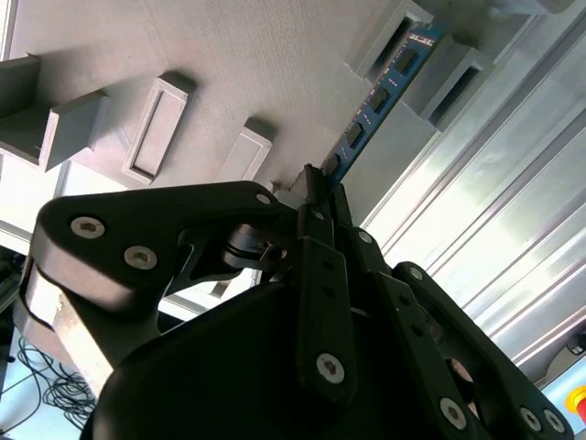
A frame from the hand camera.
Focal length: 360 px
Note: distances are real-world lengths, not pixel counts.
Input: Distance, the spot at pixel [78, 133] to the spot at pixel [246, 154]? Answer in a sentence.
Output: The real-world distance between the spot at pixel [78, 133] and the spot at pixel [246, 154] is approximately 8.6 cm.
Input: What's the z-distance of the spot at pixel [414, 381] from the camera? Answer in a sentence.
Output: The estimated depth of the spot at pixel [414, 381] from the camera is 7.2 cm.
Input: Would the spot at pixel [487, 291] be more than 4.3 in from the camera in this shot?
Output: yep
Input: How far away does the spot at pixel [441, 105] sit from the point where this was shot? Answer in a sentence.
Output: The range from the camera to the spot at pixel [441, 105] is 16.7 cm.
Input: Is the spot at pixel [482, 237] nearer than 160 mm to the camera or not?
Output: nope
